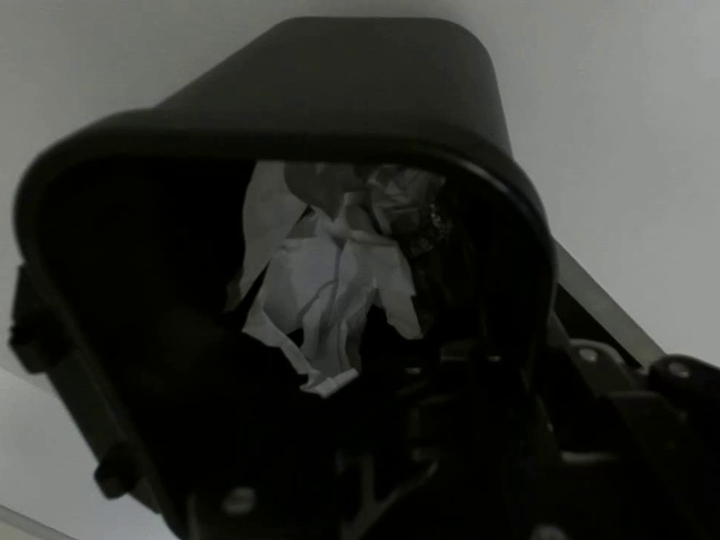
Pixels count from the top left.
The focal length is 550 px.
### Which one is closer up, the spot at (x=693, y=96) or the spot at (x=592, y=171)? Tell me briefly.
Pretty sure it's the spot at (x=693, y=96).

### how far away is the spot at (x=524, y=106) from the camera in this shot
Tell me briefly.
Depth: 26.2 centimetres.

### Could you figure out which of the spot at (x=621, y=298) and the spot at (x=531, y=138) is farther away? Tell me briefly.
The more distant is the spot at (x=621, y=298).

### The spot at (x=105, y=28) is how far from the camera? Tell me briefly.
It's 29.5 centimetres away.

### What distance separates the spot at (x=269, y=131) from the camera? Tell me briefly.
About 11.5 centimetres.

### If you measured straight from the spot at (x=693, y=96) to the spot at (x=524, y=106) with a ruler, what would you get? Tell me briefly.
Roughly 7.5 centimetres.

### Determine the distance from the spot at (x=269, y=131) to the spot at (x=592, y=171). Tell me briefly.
21.2 centimetres

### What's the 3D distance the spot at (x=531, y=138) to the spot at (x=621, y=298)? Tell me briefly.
About 12.0 centimetres apart.

